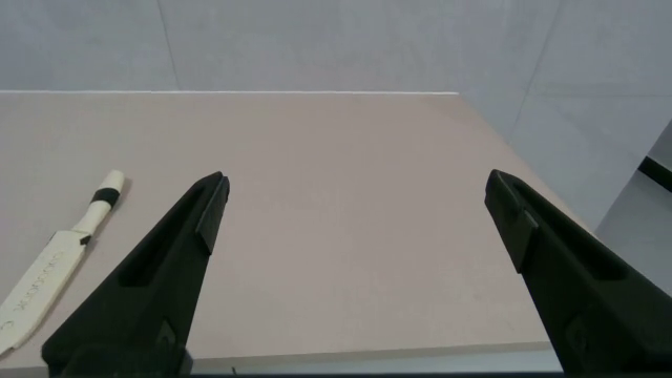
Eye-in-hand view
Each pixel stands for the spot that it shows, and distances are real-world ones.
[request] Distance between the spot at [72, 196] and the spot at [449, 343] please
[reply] Approximately 47.4 cm.
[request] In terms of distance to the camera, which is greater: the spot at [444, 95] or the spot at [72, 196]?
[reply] My answer is the spot at [444, 95].
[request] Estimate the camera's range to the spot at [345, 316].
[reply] 33.2 cm, roughly.
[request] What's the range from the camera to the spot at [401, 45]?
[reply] Its depth is about 70.8 cm.
